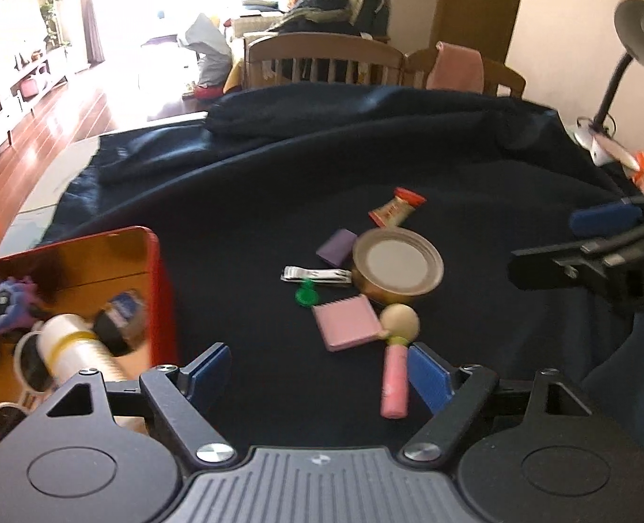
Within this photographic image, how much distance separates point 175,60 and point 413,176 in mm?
3318

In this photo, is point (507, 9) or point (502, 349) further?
point (507, 9)

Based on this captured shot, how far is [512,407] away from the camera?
0.272 ft

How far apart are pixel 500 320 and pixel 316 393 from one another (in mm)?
171

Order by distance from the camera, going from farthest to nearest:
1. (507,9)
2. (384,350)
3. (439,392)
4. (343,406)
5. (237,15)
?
(237,15), (507,9), (384,350), (343,406), (439,392)

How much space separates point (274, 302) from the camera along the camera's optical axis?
282 millimetres

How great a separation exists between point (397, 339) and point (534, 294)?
0.159m

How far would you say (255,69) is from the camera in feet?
2.890

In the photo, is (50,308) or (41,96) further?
(41,96)

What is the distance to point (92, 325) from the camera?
225 mm

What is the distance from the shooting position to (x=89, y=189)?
367mm

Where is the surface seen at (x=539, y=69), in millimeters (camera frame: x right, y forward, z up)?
(728, 891, 644)

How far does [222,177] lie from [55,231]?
0.211m

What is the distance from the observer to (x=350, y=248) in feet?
1.019

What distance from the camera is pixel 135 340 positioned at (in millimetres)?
236

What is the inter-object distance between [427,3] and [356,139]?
2008mm

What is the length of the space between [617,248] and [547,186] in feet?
1.218

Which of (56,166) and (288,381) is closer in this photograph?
(288,381)

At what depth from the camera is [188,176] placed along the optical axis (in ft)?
1.028

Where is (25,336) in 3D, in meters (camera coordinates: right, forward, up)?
(-0.211, 0.182, -0.053)

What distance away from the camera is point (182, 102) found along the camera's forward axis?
2.389 metres

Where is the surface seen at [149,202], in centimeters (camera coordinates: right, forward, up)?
(-16.1, 30.1, 5.6)

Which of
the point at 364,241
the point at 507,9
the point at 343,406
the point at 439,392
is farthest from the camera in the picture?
the point at 507,9
